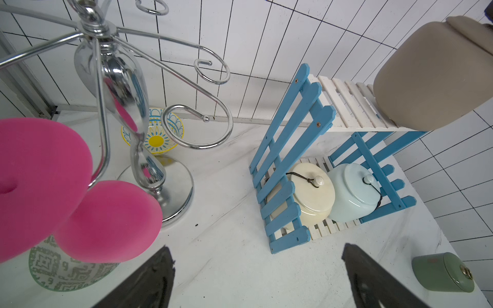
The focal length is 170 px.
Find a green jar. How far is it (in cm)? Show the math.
Pixel: (440, 272)
Opposite edges: (443, 253), (443, 291)
Apparent size = 291 - 253 = 38 px
Actual size ≈ 9.1 cm
Distance = focal length × actual size / apparent size = 170 × 9.1 / 38 = 40.7 cm
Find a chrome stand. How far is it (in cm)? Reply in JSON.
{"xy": [117, 79], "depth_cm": 15.2}
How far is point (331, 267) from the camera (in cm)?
41.0
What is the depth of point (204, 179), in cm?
41.4
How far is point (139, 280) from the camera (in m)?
0.074
